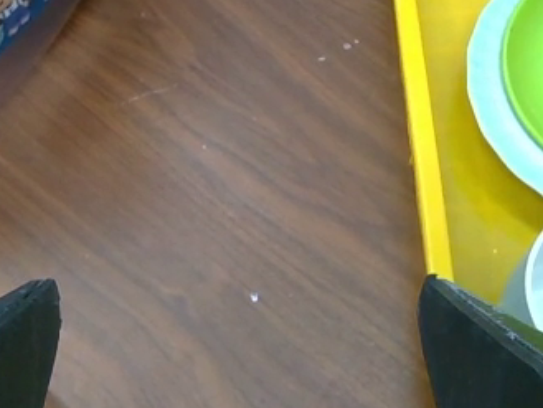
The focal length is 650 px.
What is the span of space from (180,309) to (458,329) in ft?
0.91

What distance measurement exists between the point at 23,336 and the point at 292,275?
0.880ft

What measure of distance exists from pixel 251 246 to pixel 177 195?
59 mm

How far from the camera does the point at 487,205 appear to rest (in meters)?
0.38

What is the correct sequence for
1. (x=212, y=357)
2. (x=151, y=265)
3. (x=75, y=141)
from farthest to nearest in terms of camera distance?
(x=75, y=141)
(x=151, y=265)
(x=212, y=357)

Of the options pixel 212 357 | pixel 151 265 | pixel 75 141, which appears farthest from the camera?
pixel 75 141

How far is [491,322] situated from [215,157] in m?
0.32

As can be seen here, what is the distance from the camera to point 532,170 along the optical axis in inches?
13.79

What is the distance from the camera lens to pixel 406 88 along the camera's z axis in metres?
0.35

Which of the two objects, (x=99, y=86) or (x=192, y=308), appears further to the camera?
(x=99, y=86)

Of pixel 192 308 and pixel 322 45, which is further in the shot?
pixel 322 45

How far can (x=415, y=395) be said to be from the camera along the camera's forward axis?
13.87 inches

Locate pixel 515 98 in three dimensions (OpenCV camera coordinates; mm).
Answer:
(135, -58, 366)

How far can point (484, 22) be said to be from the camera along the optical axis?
1.268ft

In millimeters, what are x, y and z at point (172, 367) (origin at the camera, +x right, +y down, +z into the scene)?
(-57, 94, 371)

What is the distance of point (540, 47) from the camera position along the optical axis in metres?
0.38

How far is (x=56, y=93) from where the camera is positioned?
0.45 metres

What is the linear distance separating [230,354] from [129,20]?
9.80 inches

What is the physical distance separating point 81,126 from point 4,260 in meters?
0.10

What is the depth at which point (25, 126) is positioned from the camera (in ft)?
1.45

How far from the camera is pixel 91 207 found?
41.3cm

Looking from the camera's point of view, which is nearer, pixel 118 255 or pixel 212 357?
pixel 212 357

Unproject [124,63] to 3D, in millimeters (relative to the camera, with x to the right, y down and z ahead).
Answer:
(-103, -98, 450)
